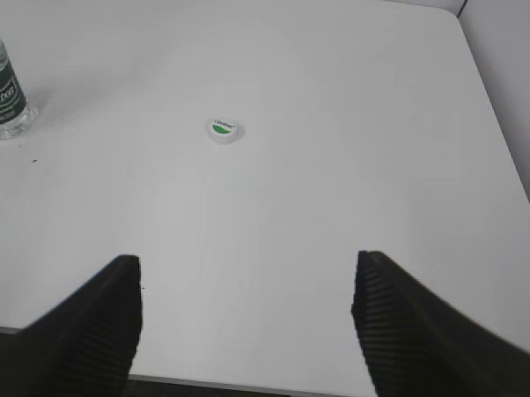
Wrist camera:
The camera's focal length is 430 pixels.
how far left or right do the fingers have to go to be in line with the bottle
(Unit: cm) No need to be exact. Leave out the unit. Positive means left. +22
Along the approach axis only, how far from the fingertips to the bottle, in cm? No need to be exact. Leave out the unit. 31
